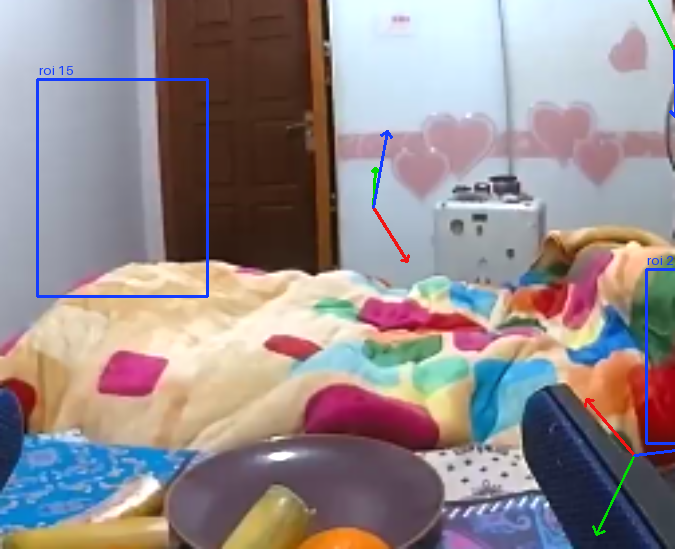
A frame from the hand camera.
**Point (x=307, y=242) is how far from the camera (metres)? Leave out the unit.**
2.858

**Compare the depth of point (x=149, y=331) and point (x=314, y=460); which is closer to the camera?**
point (x=314, y=460)

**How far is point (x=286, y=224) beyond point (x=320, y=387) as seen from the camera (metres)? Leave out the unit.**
2.189

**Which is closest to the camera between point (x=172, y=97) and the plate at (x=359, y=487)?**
plate at (x=359, y=487)

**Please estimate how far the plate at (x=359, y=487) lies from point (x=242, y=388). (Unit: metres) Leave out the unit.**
0.335

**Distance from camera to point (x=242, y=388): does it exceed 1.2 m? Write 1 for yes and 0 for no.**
0

